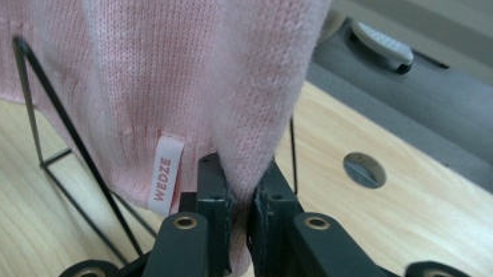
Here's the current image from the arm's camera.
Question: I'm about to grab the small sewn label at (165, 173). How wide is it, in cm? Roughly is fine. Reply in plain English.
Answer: It measures about 1 centimetre.

